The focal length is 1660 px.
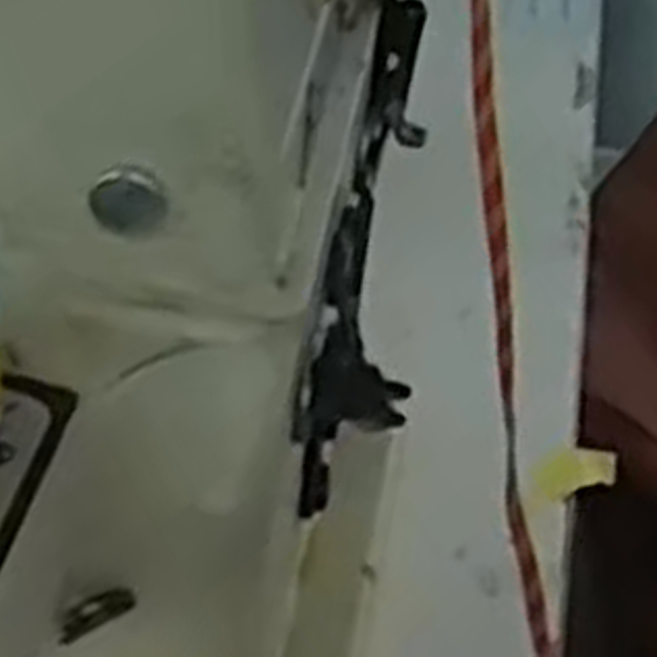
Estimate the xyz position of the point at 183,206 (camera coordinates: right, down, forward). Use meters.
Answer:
(-0.028, -0.023, 0.314)

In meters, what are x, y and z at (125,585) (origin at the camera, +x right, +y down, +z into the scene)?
(-0.042, 0.053, 0.347)

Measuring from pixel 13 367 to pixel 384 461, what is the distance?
19.5 cm

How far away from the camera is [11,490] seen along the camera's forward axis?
0.952 ft

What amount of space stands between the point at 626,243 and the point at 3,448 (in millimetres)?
489

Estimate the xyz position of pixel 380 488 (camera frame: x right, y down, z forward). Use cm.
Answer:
(1.5, 4.7, 49.0)

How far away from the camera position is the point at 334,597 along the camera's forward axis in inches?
18.45

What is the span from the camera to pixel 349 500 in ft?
1.588

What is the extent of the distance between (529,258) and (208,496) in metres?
0.279

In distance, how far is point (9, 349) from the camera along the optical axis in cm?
31.5

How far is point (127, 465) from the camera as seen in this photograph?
0.316 metres

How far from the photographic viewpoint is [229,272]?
0.320 m

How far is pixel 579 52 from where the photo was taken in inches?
26.95

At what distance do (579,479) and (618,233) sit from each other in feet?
0.837

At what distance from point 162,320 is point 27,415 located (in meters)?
0.035

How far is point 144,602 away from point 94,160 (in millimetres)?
101

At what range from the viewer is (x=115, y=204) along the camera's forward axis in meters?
0.312

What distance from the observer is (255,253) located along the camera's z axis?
320 mm
